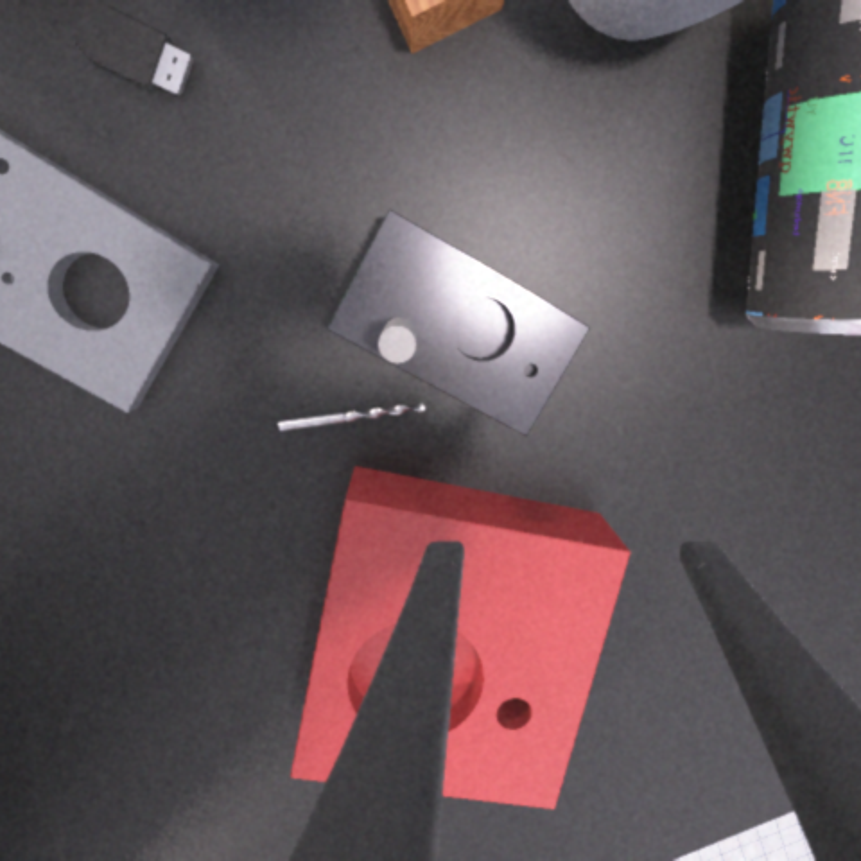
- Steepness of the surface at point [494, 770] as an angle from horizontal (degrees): 0
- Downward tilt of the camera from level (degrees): 77
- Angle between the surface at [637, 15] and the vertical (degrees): 8
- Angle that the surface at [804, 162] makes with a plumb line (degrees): 27
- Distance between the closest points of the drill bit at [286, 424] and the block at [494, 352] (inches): 0.5
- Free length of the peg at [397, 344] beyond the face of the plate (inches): 1.6
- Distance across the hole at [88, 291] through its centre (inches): 1.1
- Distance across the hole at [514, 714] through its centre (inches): 0.6
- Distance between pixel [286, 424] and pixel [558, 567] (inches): 4.9
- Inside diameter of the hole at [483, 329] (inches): 0.9
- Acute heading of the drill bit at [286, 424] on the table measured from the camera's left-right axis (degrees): 8
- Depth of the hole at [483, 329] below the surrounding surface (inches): 0.5
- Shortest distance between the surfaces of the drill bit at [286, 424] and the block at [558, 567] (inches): 0.8
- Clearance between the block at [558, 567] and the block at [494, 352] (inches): 1.3
